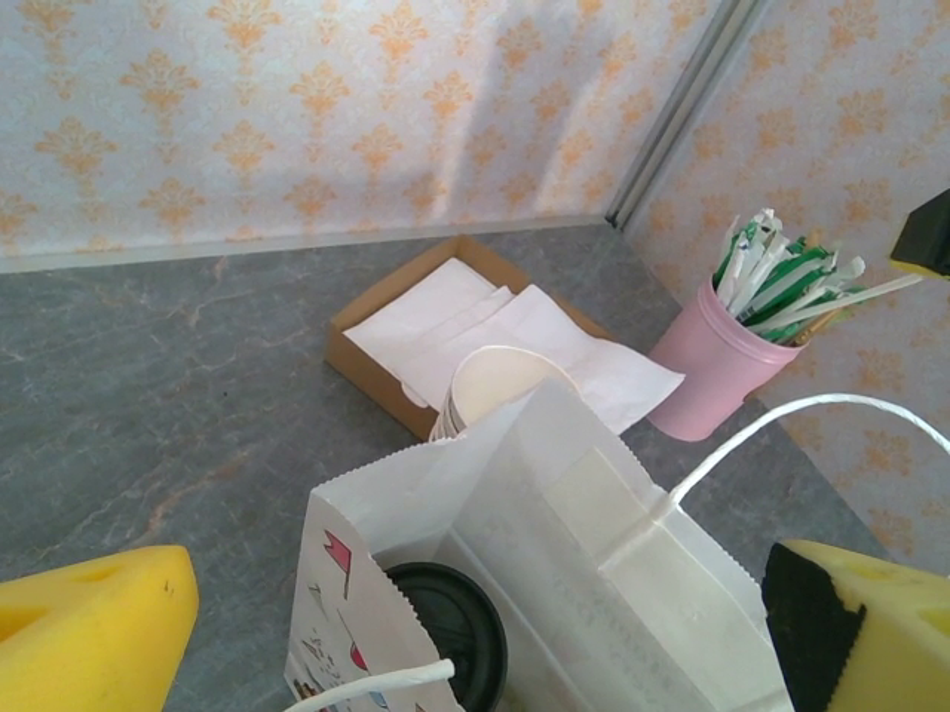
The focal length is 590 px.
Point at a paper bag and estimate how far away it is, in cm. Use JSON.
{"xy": [621, 619], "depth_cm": 26.1}
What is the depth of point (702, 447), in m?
0.630
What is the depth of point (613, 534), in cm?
24.7
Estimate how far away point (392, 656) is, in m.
0.186
